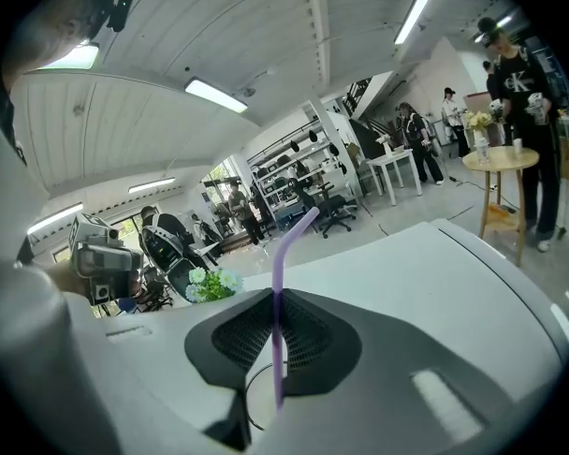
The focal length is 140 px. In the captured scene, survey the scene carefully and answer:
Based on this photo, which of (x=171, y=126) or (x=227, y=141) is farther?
(x=227, y=141)

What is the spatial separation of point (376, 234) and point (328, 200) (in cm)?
81.2

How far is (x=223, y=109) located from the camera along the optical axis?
201.5 centimetres

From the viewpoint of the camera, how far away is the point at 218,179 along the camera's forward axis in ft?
15.594

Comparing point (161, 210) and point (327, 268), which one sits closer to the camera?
point (327, 268)

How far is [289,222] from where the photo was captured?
312.8 centimetres

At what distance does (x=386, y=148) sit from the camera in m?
1.783

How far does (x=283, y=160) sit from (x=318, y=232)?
6.214ft

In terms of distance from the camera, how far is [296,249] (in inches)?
93.28

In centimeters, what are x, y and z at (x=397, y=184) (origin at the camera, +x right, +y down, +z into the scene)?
(246.1, -90.5, 256.8)

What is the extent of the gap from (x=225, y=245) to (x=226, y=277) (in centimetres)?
467.2

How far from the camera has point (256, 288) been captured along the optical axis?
46.0cm

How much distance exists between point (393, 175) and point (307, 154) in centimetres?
249.9

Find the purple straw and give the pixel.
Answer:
(278, 267)

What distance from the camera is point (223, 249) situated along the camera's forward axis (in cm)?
457.6

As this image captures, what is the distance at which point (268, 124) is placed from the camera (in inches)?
121.73

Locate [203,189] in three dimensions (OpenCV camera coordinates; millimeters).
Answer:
(-3170, -1475, 4997)

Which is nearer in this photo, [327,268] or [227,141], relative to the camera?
[327,268]
